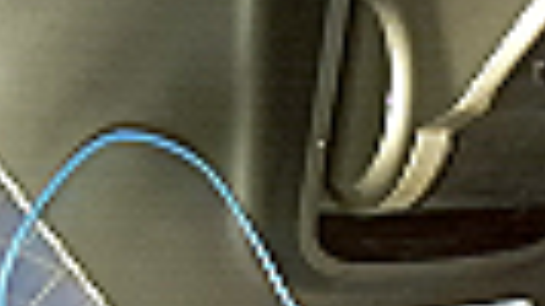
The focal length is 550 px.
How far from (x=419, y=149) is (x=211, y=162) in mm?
119

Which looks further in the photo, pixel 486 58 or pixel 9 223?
pixel 9 223

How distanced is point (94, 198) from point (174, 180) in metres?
0.04

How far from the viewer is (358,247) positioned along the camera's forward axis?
0.34 meters

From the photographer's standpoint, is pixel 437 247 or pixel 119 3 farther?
pixel 437 247

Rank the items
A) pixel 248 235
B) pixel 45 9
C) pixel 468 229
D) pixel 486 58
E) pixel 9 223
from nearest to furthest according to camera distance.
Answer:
pixel 486 58, pixel 45 9, pixel 248 235, pixel 468 229, pixel 9 223

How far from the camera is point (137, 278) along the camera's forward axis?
305mm

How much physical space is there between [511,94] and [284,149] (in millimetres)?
124

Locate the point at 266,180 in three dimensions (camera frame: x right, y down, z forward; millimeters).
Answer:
(-3, 16, 313)

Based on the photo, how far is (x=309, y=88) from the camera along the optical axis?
285mm

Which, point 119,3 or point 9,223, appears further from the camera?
point 9,223

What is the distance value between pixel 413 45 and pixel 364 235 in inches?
6.17

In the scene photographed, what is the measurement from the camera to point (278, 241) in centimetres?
32.1

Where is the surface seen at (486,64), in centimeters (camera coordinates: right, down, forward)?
(8.3, -3.4, 21.0)

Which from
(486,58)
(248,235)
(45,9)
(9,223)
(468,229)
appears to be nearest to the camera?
(486,58)

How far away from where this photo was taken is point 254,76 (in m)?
0.30

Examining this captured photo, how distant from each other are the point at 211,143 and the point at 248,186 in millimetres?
33

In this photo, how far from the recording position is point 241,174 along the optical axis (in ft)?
1.03

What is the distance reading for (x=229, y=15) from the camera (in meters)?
0.29

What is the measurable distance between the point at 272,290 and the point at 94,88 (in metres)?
0.16

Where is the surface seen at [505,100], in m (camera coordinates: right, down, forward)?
(0.095, -0.021, 0.221)

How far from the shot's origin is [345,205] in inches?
11.50

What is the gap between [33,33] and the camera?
0.27 meters
